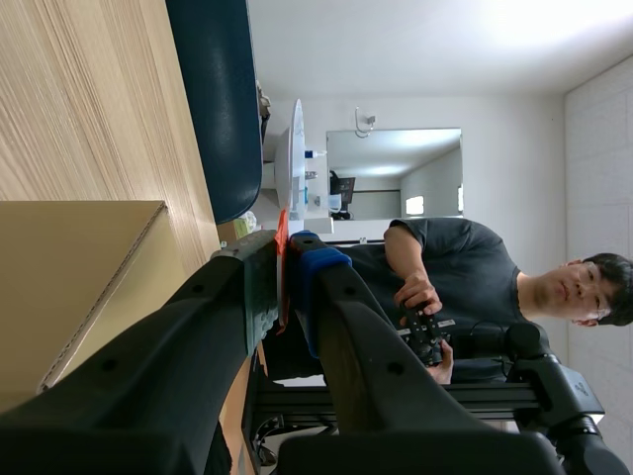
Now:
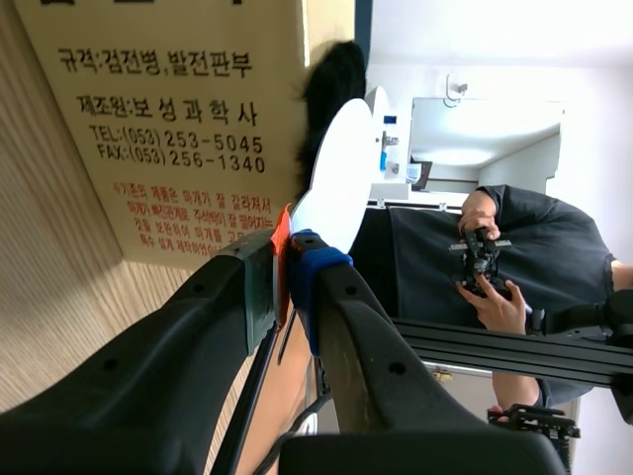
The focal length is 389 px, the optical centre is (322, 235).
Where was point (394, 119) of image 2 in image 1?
[310, 154]
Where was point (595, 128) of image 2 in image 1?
[490, 147]
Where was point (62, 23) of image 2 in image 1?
out of view
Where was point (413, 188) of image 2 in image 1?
[336, 217]
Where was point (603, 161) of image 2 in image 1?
[500, 176]
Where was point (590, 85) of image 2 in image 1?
[480, 110]
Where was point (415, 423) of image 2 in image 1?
on the gripper
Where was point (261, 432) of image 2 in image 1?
out of view
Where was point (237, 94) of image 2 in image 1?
out of view
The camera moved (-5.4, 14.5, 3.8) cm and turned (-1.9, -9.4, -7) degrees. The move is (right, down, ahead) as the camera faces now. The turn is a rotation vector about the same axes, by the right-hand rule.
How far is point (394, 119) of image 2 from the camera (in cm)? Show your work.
Same point in image 1: (310, 154)
Lens distortion: small
Without the rotation = (310, 154) rotated by (1.9, 9.4, 7) degrees = (385, 143)
Parallax in y = 143 - 119 = 24 px
Pixels from centre = 143 - 235 = -92 px
Depth = (focal length * move down - pixels from centre * move ahead) / parallax = (389 * 14.5 - (-92) * 3.8) / 24 = (5640.5 - (-349.6)) / 24 = 5990.1 / 24 = 249.6 cm
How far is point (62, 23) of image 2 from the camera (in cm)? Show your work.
Same point in image 1: out of view, so can't triangulate
Estimated depth: about 12.7 cm
